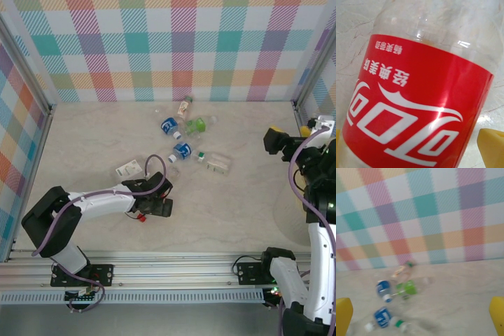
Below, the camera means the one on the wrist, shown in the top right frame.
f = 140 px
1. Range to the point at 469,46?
roughly 10.6 centimeters
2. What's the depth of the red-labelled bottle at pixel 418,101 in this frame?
roughly 6.2 centimeters
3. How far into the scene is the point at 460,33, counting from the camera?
roughly 10.4 centimeters
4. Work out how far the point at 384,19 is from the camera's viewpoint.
roughly 9.7 centimeters
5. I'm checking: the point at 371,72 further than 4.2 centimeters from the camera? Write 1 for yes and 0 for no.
1
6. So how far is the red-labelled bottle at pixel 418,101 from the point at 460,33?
roughly 6.9 centimeters
